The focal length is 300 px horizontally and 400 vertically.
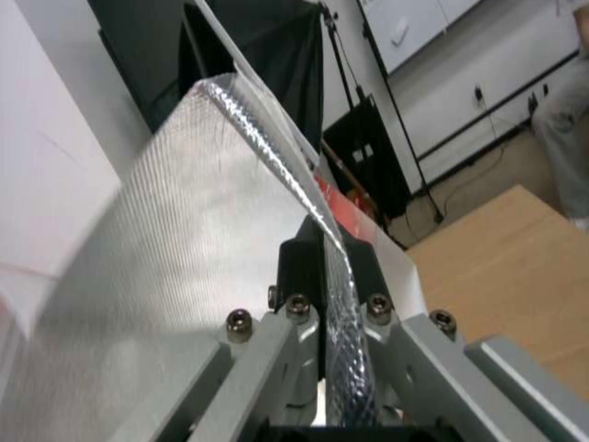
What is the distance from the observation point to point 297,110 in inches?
46.29

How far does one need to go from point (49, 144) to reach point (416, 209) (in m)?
2.433

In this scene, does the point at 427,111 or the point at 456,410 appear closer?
the point at 456,410

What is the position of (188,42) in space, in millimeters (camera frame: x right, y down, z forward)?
(-417, -533, 1166)

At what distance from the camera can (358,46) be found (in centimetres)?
237.8

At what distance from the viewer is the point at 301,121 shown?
118.3 centimetres

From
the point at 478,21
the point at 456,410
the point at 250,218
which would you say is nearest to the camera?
the point at 456,410

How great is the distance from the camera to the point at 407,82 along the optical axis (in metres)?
2.440

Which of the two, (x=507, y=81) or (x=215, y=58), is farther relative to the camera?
(x=507, y=81)

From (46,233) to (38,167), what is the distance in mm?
151

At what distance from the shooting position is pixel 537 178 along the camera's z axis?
187.7 centimetres

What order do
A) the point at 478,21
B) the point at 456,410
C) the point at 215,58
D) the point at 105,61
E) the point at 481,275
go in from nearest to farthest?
the point at 456,410, the point at 481,275, the point at 105,61, the point at 215,58, the point at 478,21

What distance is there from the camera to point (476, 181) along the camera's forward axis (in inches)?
90.38

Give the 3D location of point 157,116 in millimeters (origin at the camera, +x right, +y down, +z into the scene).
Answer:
(-422, -249, 921)

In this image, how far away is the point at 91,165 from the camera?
0.820 meters

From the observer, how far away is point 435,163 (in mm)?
2569

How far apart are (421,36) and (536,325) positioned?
80.11 inches

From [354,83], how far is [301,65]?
137.7cm

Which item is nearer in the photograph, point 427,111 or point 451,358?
point 451,358

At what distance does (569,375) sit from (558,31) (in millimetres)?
2722

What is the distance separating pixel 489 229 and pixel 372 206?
204.4 cm

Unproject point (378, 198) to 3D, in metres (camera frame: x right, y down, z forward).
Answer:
(0.758, -0.165, 2.685)

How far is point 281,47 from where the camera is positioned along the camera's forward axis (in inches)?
49.36
